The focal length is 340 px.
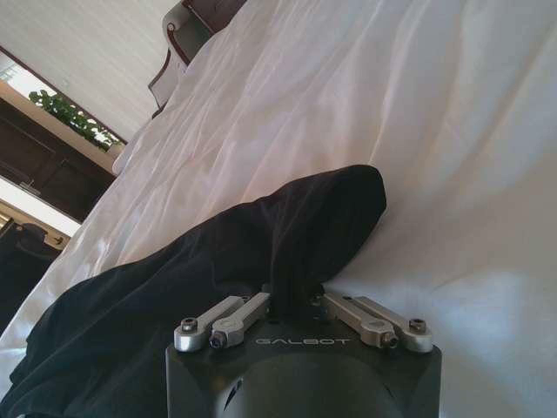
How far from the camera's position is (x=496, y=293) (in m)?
0.140

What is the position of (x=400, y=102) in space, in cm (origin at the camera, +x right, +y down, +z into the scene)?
(9.4, -8.2, 25.5)

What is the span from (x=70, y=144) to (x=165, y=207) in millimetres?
5064

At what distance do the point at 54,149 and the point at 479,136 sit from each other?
209.93 inches

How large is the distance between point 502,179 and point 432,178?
0.036 meters

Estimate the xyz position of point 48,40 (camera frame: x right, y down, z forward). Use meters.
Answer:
(-2.413, -1.826, 3.591)

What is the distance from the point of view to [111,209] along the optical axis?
0.747 metres

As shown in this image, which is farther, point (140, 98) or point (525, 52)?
point (140, 98)

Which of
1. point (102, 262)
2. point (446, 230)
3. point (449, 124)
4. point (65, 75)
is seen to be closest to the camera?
point (446, 230)

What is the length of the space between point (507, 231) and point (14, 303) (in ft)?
11.753

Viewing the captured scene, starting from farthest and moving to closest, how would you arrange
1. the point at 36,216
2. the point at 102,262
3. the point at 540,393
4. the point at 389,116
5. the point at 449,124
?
the point at 36,216, the point at 102,262, the point at 389,116, the point at 449,124, the point at 540,393

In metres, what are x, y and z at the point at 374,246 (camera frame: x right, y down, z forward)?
(0.058, 0.020, 0.200)

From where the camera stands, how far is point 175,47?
2770 millimetres

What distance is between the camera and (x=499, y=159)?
0.563ft

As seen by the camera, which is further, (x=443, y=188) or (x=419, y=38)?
(x=419, y=38)

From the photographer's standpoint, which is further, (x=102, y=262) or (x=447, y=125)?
(x=102, y=262)

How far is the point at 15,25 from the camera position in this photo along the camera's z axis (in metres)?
3.518

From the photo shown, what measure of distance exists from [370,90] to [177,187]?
29.7 cm

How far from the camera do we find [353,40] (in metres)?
0.380

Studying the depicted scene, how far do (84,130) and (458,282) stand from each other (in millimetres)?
5489

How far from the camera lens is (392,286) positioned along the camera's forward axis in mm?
179

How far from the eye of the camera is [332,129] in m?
0.303

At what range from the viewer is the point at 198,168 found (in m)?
0.471
